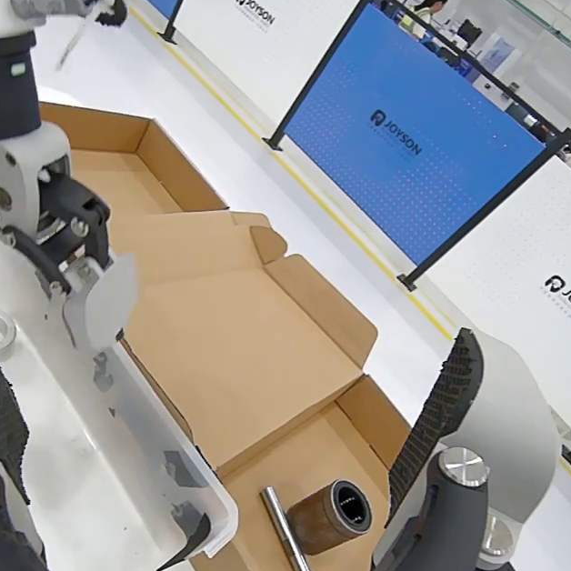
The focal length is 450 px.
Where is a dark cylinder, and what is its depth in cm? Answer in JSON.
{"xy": [335, 515], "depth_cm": 38.4}
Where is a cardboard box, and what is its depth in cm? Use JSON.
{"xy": [242, 338], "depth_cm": 49.3}
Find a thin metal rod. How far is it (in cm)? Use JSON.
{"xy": [270, 498], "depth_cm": 43.1}
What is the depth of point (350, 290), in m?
2.296
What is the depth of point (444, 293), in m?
2.689
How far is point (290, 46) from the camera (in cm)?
289.6
